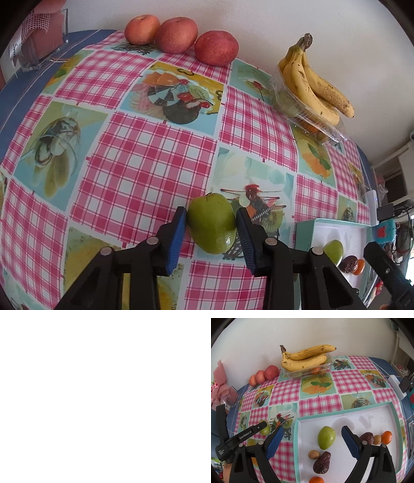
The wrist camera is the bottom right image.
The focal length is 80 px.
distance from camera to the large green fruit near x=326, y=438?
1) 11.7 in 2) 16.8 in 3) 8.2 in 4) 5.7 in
4)
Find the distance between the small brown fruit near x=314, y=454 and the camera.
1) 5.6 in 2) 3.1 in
1)
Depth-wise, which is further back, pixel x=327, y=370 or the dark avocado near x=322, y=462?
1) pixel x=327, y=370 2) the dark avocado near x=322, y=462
1)
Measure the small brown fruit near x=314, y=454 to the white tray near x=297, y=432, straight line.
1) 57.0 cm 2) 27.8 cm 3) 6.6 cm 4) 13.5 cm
3)
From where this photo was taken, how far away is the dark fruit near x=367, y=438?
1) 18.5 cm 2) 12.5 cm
2)
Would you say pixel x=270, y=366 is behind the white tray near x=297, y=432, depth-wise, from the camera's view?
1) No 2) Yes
2)
